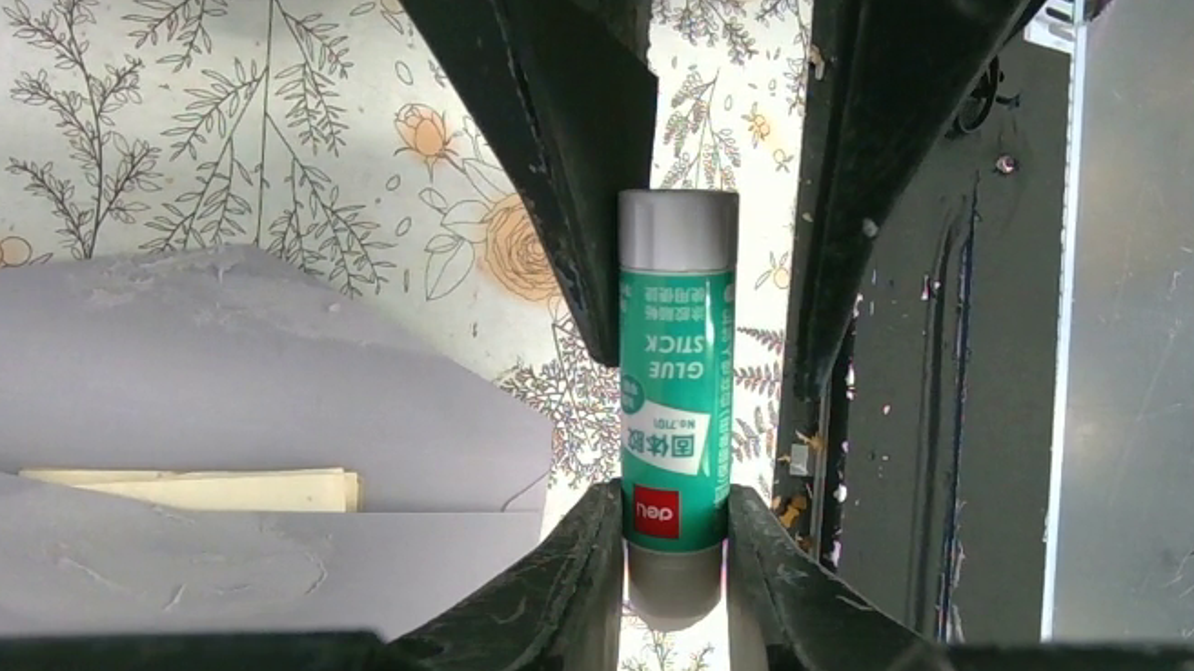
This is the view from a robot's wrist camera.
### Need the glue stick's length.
around 7.5cm

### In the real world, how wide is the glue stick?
About 1.8cm, judging by the image.

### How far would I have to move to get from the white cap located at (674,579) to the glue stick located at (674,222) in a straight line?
About 6.0cm apart.

